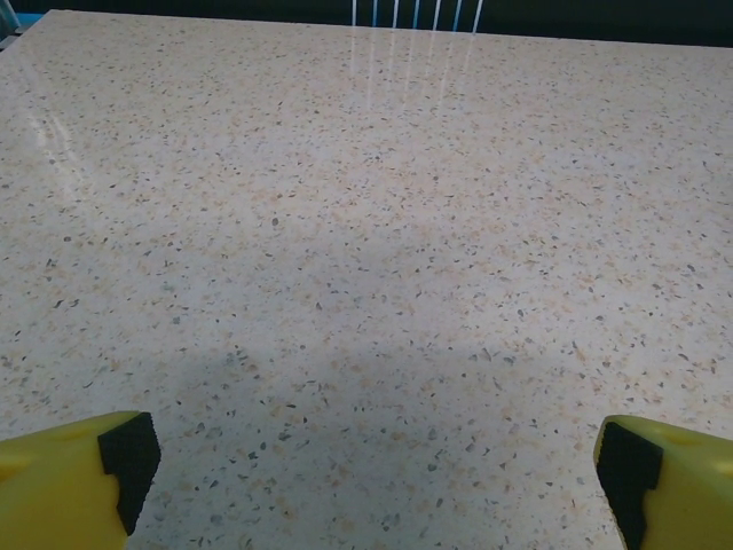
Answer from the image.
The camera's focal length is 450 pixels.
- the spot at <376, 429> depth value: 6.4 in
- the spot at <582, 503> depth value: 5.9 in
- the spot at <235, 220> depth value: 9.0 in
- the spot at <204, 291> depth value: 7.8 in
